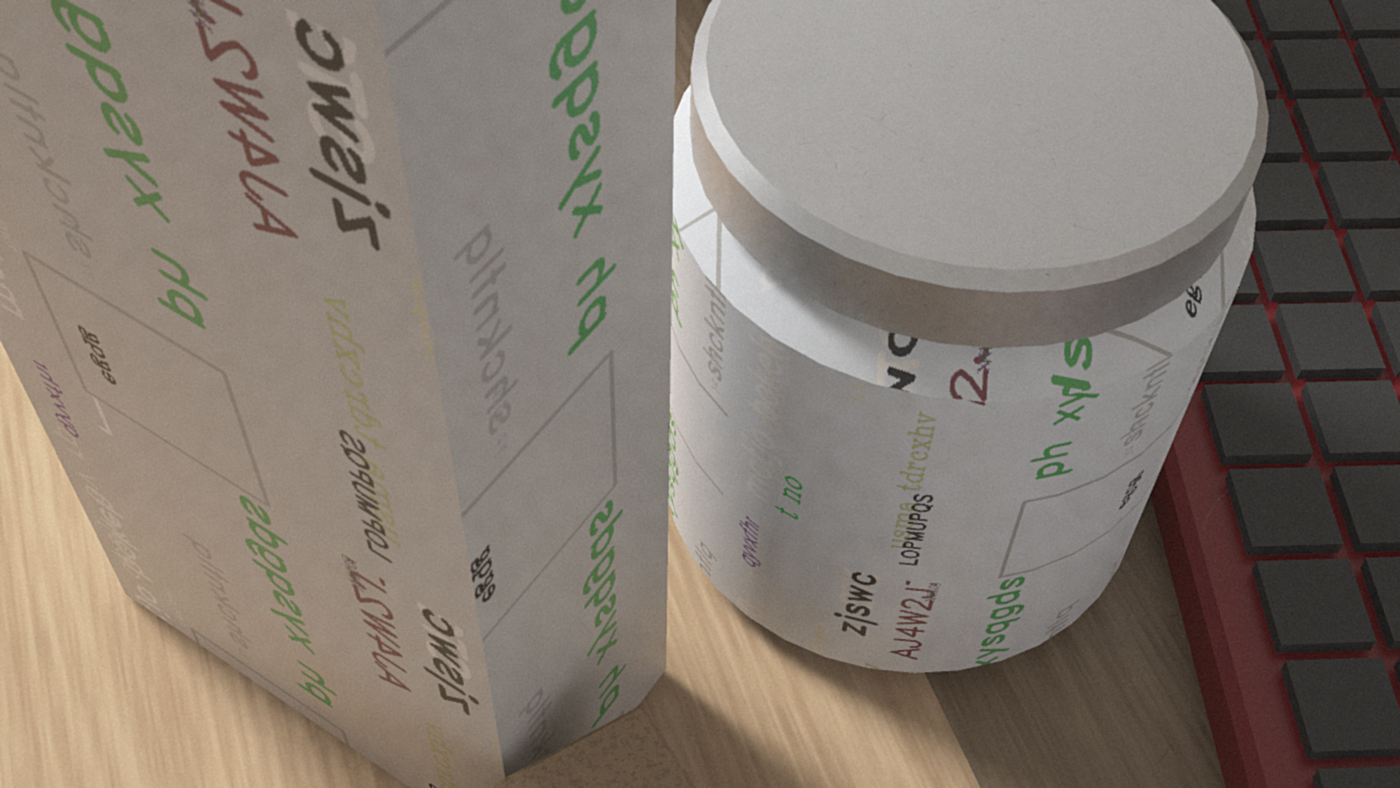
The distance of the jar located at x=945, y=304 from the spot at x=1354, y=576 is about 11.5 centimetres.
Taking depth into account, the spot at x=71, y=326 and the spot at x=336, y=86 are 9.3 centimetres apart.
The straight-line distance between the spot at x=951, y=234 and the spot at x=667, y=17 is 5.6 centimetres.
